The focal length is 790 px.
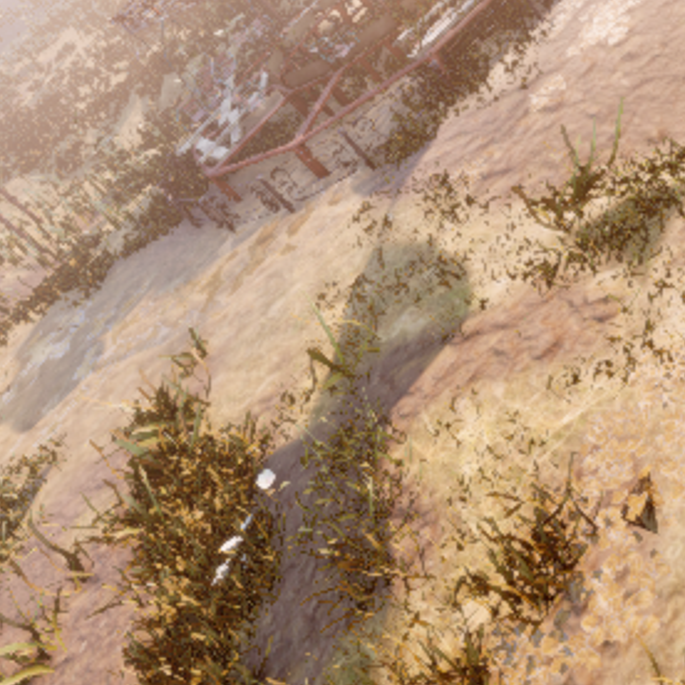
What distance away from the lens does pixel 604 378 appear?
22.4ft

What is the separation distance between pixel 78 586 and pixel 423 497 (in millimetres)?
5271

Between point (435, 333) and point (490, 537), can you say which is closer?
point (490, 537)

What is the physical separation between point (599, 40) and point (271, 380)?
263 inches

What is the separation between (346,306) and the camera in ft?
35.2

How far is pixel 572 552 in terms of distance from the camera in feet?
19.5

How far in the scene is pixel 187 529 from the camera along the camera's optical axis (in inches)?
391

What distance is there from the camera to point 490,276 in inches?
361

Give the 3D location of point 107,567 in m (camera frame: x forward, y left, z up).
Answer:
(10.96, 2.63, -2.55)

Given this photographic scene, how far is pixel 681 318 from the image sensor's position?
6.80 meters

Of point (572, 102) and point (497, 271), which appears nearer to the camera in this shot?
point (497, 271)

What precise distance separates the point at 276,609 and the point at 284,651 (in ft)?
1.61

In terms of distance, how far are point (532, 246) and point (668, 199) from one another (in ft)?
5.69

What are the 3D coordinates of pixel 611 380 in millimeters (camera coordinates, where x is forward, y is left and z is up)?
(6730, -2342, -339)

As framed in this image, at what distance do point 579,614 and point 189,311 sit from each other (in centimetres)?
1096

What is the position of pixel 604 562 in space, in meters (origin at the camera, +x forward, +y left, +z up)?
(5.74, -1.89, -1.55)

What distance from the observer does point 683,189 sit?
7.65m

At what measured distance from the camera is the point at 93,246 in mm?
24359

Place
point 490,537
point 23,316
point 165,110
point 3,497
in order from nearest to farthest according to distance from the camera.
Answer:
point 490,537
point 3,497
point 23,316
point 165,110

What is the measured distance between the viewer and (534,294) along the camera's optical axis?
8.52m

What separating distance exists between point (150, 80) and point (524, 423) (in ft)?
98.1

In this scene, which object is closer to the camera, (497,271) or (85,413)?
(497,271)

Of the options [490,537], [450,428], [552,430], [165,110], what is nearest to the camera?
[490,537]
